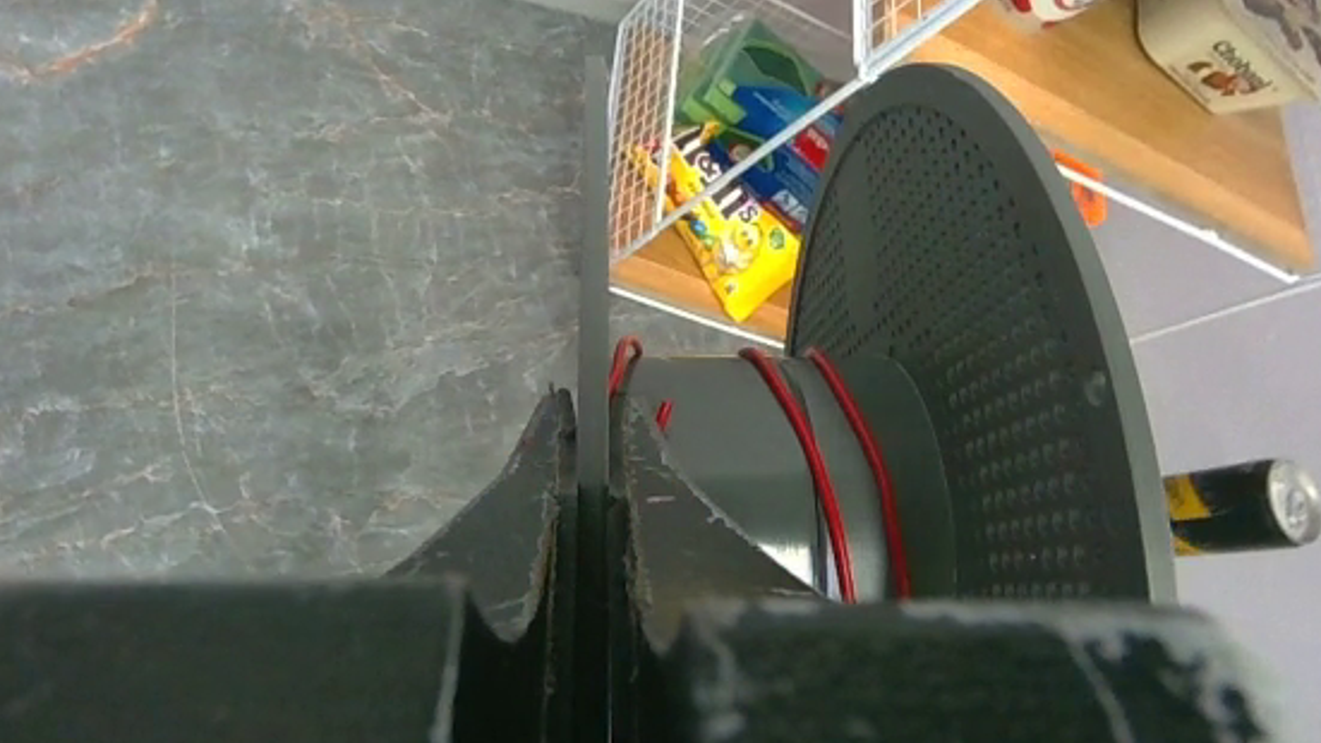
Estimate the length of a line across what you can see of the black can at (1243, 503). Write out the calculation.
Real size ≈ 5.4 cm
Edge pixels: (1238, 467), (1251, 550)
Size in pixels = √((1251 − 1238)² + (550 − 467)²) = 84 px
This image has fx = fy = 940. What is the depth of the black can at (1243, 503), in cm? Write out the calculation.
Distance from the camera = focal length × real size / size in pixels = 940 × 5.4 / 84 = 60.4 cm
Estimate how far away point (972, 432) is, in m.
0.166
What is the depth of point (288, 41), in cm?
52.3
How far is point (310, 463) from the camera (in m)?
0.458
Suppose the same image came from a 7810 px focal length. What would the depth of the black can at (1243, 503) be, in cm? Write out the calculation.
Distance from the camera = focal length × real size / size in pixels = 7810 × 5.4 / 84 = 502.1 cm
